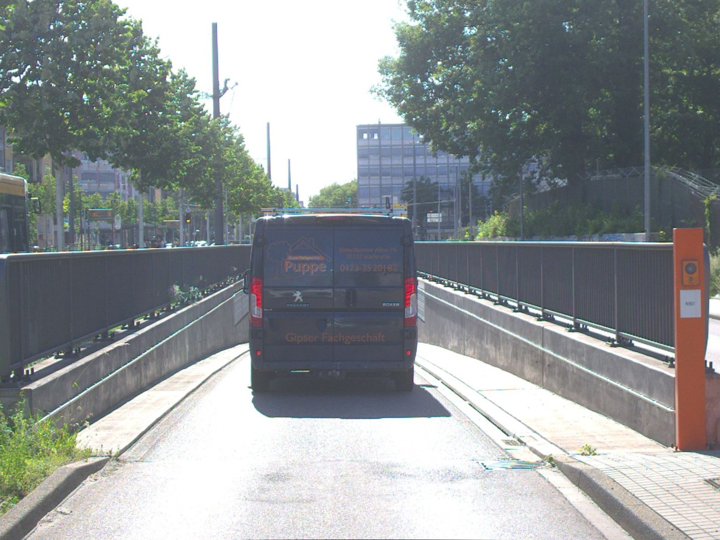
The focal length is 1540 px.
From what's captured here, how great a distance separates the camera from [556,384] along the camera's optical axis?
18.6 metres

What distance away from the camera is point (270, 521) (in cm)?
917

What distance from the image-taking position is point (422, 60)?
7881 centimetres

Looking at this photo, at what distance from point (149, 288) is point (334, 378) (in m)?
3.80

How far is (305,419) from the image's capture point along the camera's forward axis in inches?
613

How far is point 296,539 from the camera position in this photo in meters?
8.49

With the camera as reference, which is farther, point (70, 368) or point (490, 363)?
point (490, 363)

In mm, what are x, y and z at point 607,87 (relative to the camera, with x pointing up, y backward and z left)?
(7786, -66108, -10628)

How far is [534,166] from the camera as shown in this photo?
68.6 m

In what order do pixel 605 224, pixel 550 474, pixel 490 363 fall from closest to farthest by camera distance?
pixel 550 474 < pixel 490 363 < pixel 605 224

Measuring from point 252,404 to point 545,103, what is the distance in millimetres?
53745

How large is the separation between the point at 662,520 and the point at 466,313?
22500 millimetres

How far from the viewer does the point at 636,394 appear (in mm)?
13515

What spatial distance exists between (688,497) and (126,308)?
1014cm

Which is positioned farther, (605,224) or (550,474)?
(605,224)

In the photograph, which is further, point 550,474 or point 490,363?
point 490,363

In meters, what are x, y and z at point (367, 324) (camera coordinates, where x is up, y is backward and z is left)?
(-0.62, -17.81, -0.09)

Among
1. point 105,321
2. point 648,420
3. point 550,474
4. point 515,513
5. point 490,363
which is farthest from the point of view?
point 490,363

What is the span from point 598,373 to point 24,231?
86.3ft

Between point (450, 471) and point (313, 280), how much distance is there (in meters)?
6.63

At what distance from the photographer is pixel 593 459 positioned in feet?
38.2

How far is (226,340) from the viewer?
31.3 m

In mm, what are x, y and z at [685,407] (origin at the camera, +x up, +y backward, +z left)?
(-1040, -11778, -2486)
